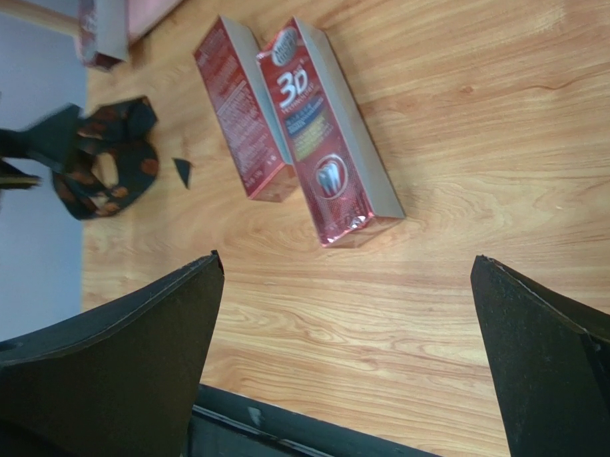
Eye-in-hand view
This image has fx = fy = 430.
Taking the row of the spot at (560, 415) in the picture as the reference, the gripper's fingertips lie above it.
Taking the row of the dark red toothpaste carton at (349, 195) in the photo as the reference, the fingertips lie below it.
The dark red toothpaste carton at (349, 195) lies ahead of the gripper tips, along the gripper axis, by 133 millimetres.
